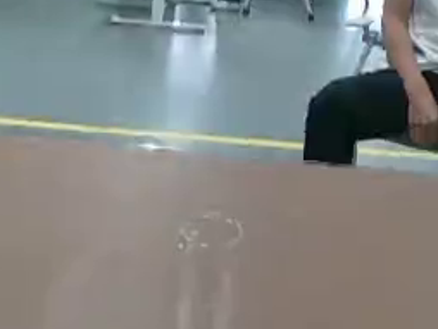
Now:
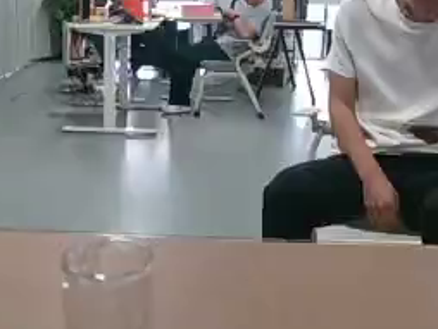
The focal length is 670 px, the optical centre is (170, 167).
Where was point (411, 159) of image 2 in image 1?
out of view
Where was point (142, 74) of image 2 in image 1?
out of view
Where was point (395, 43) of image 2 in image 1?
out of view
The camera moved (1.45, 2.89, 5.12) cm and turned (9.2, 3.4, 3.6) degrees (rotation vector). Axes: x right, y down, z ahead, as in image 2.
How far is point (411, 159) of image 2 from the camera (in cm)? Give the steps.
Match in image 1: out of view, so can't triangulate
Estimated depth ≈ 165.4 cm
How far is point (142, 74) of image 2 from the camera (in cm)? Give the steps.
Match in image 1: out of view, so can't triangulate
Estimated depth ≈ 697.3 cm
